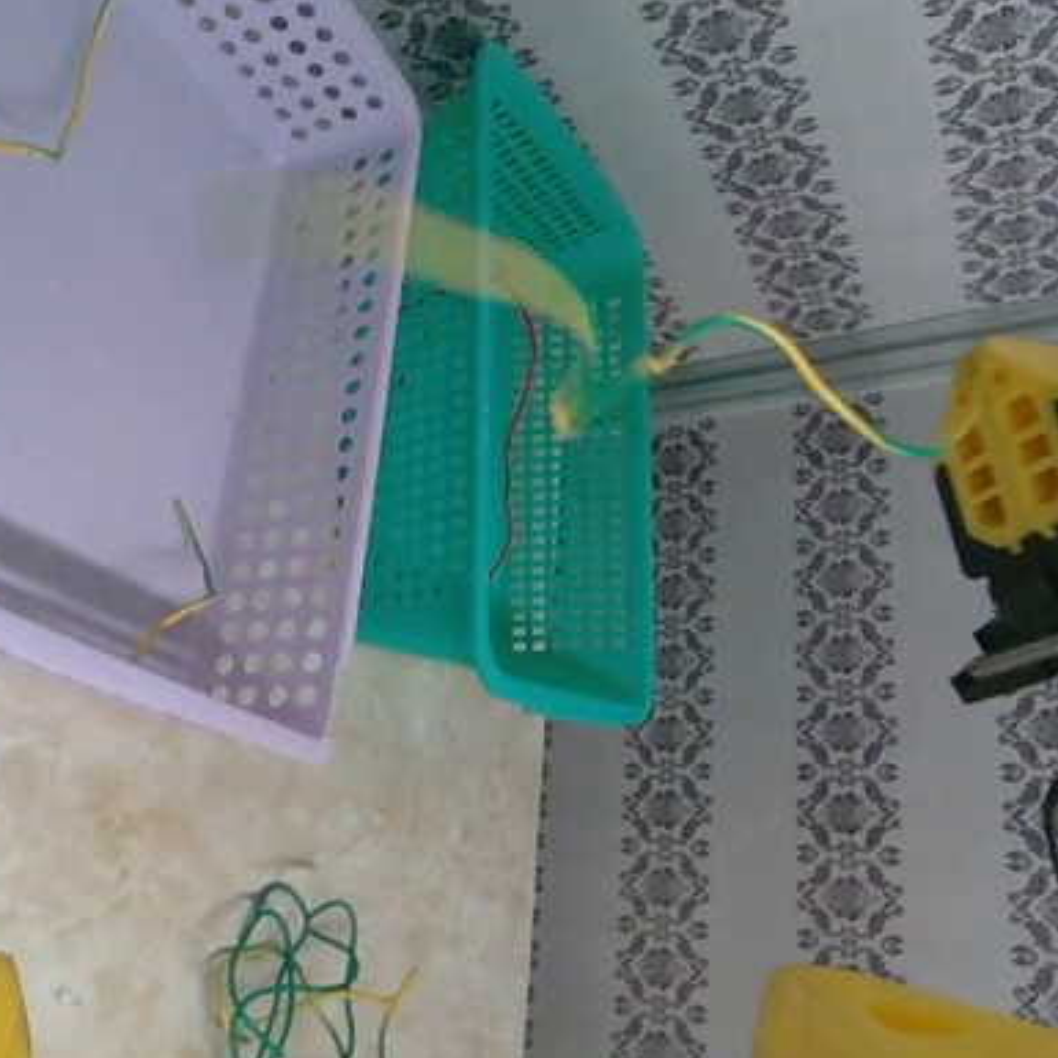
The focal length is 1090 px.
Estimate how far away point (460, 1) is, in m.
0.59
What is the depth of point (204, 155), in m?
0.52
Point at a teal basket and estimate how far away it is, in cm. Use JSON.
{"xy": [556, 630], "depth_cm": 74.7}
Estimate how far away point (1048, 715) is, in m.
0.73
